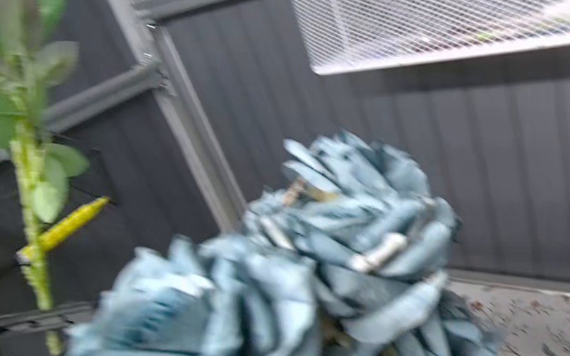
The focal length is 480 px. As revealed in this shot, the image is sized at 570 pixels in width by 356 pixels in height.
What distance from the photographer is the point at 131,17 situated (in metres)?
0.856

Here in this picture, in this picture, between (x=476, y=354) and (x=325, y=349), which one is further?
(x=476, y=354)

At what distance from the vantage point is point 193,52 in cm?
85.0

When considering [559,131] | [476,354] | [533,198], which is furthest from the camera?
[533,198]

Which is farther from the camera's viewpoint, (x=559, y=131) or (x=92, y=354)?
(x=559, y=131)

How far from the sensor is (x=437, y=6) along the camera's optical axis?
1.496 ft

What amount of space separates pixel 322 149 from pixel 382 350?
0.308ft

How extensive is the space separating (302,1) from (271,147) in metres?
0.327

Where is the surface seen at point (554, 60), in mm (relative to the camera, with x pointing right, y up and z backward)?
(293, 121, -467)

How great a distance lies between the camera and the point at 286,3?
672 millimetres

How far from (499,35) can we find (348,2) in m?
0.174

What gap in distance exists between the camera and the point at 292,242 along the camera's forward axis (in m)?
0.177

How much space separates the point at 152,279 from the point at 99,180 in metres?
0.700

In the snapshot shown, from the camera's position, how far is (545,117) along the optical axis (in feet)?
1.645

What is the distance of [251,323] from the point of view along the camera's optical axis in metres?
0.149

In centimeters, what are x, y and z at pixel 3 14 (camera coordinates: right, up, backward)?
(-12.7, 7.2, -26.5)

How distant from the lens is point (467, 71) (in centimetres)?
54.3

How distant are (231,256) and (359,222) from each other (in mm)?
47

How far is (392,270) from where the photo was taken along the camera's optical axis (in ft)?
0.545

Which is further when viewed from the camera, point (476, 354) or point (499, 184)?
point (499, 184)

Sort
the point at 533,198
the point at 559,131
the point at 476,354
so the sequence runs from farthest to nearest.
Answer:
the point at 533,198
the point at 559,131
the point at 476,354

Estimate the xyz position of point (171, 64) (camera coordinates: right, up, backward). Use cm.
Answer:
(-18.2, 18.2, -89.0)

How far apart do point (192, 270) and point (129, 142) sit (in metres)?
0.763
